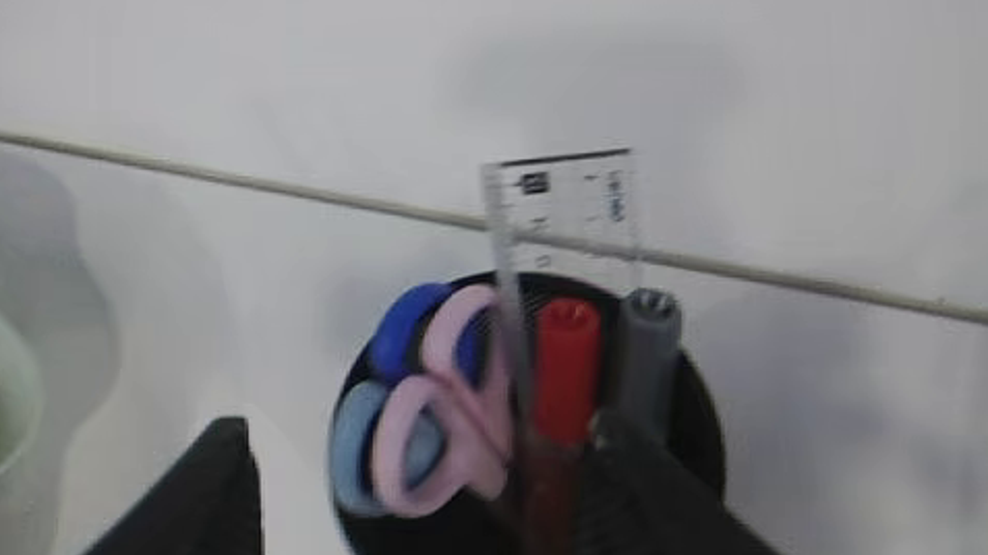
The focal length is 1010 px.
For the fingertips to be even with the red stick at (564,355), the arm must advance 76 mm.
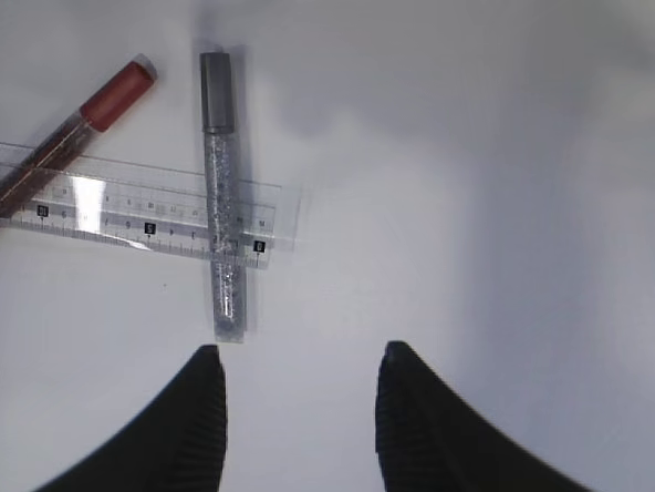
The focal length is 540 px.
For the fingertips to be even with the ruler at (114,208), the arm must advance 130 mm.
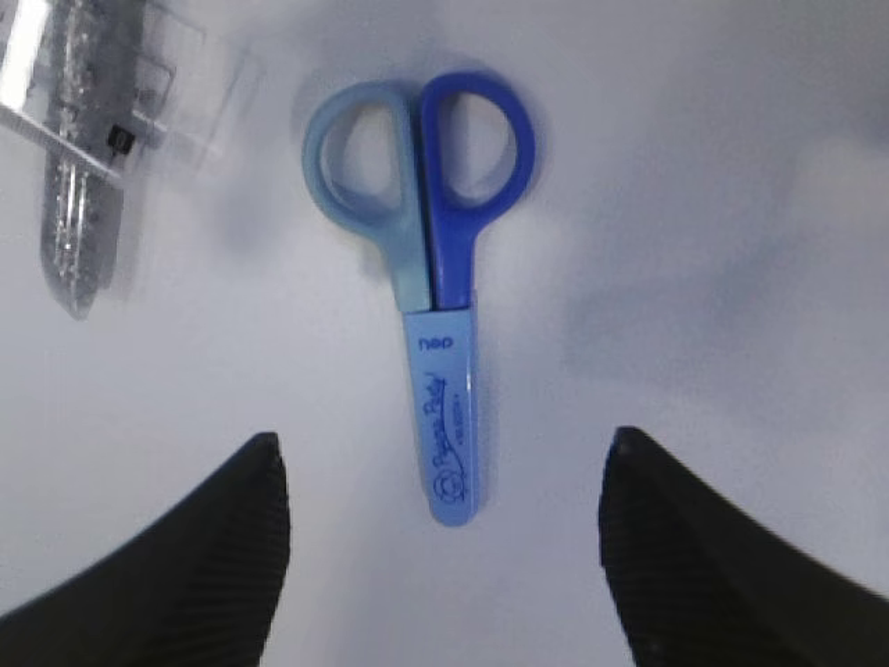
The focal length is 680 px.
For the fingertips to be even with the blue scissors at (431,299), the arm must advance 57 mm.
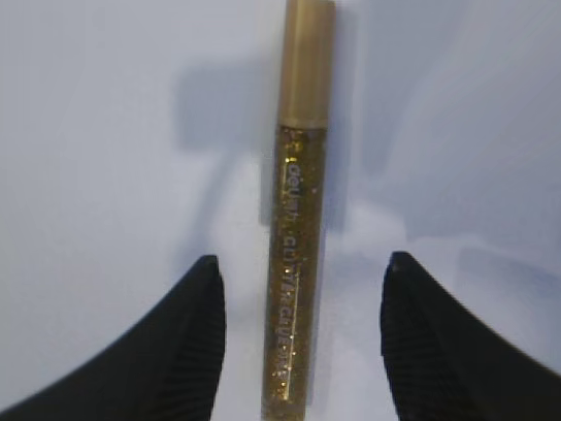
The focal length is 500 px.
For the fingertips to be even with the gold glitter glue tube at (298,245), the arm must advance 16 mm.
